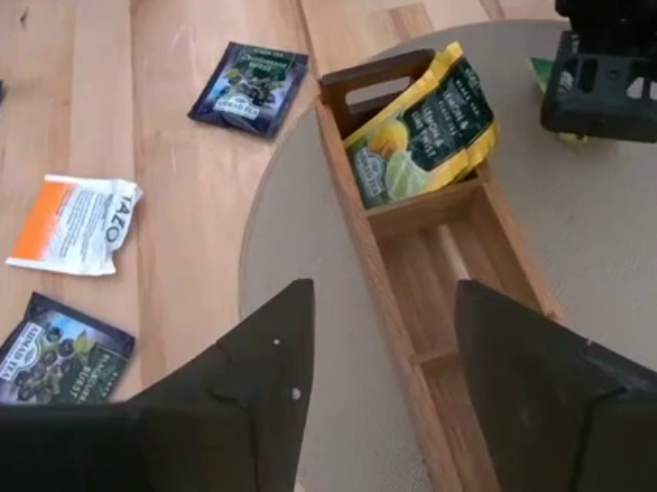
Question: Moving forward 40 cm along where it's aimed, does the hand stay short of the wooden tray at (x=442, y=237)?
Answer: no

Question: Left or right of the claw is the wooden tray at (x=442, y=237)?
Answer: Horizontally, the wooden tray at (x=442, y=237) is offset from the gripper to the right.

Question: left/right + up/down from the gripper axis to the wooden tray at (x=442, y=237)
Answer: The alignment correction needed for the wooden tray at (x=442, y=237) in gripper coordinates is 4.8 cm right and 6.2 cm down.

